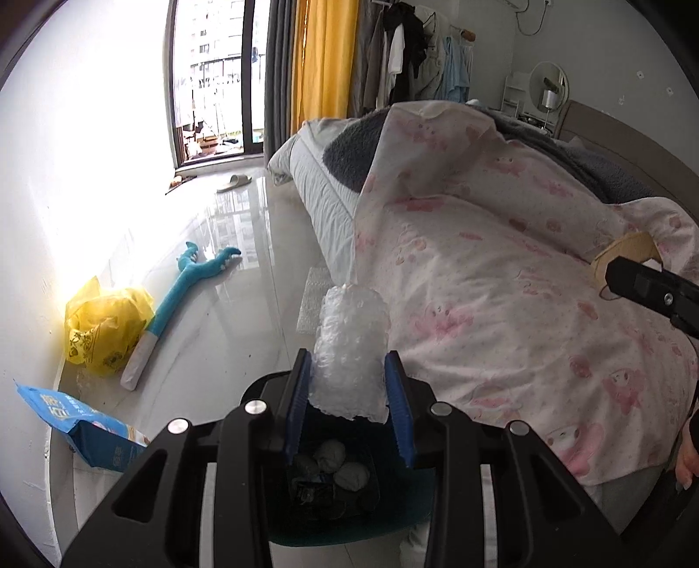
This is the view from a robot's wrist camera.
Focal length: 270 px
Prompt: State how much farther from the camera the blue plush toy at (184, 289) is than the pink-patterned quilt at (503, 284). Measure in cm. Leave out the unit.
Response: 53.9

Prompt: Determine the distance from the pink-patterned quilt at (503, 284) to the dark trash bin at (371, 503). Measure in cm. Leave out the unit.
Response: 45.1

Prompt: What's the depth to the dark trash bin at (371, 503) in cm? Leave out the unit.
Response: 39.0

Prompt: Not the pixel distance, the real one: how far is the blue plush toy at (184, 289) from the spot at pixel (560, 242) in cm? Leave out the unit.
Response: 98.8

